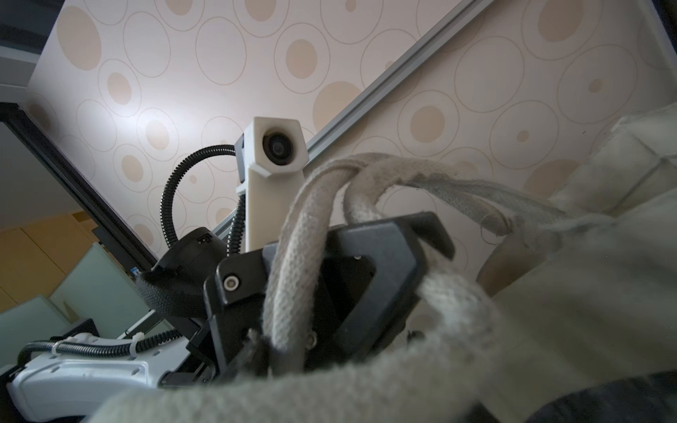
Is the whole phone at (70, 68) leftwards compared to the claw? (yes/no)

I can't find the whole phone in this picture.

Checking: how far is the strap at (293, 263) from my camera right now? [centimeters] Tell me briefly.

The camera is separated from the strap at (293, 263) by 8.3 cm.

